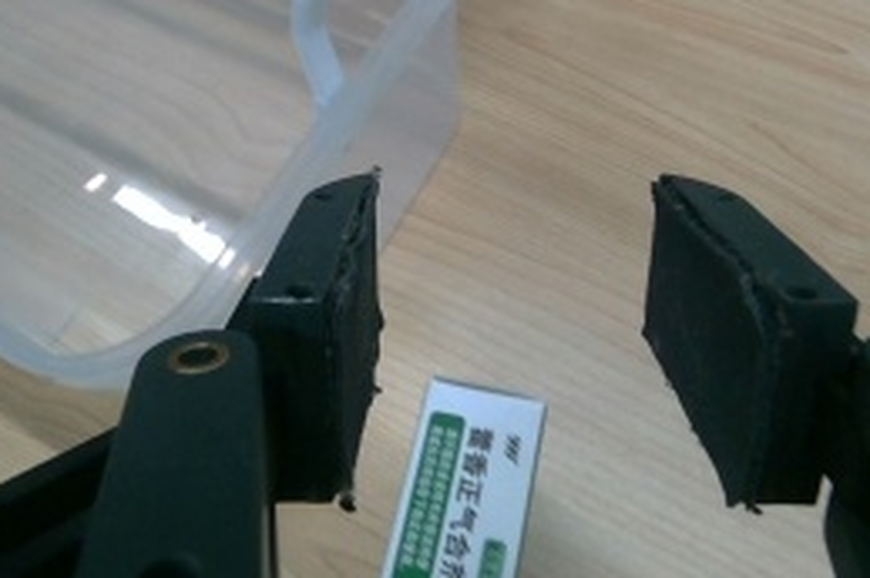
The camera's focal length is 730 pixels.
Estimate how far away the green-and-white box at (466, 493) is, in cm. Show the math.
Actual span ~ 2.7 cm
Opposite edges: (408, 482), (530, 506)
Apparent span = sqrt((530 - 408)**2 + (506 - 482)**2) = 124 px
Depth = focal length * actual span / apparent span = 730 * 2.7 / 124 = 15.9 cm
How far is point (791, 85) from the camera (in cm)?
31.9
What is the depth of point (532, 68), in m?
0.331
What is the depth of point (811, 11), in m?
0.340
